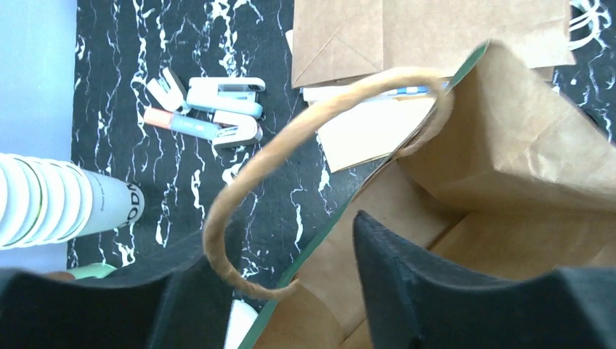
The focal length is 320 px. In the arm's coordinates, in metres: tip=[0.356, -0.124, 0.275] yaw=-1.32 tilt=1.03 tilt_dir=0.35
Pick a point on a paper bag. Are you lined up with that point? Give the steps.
Paper bag: at (362, 36)
Spot straight below the gripper: (329, 219)
Gap right in the picture ≈ 0.044 m
Gap up in the picture ≈ 0.212 m
Picture right, in the arm's axes = (cos(yaw), sin(yaw)) = (cos(-1.32), sin(-1.32)) = (0.248, -0.969)
Picture up, in the arm's axes = (-sin(yaw), cos(yaw)) = (0.969, 0.248)
Move = gap right · picture right + gap up · picture up = 0.044 · (0.248, -0.969) + 0.212 · (0.969, 0.248) = (0.216, 0.010) m
Target = tip + move = (0.356, -0.124) + (0.216, 0.010) = (0.572, -0.114) m
Length of the move = √(0.216² + 0.010²) = 0.216 m
Lined up (within 0.02 m)? 0.216 ≥ 0.02, so no
